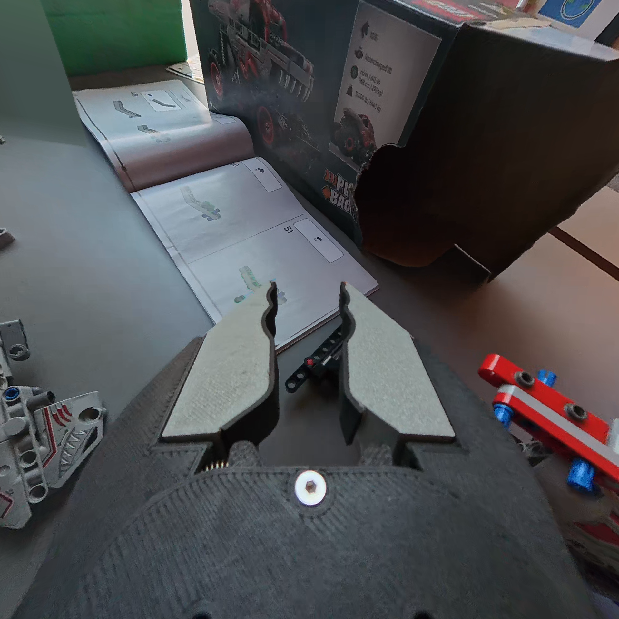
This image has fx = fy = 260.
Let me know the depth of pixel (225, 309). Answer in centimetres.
18.7 centimetres.

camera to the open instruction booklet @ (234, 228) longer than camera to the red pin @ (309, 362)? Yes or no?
Yes.

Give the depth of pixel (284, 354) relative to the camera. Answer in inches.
7.0 inches.

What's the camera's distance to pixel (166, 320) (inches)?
7.0 inches.

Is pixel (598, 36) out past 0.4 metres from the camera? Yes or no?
No.

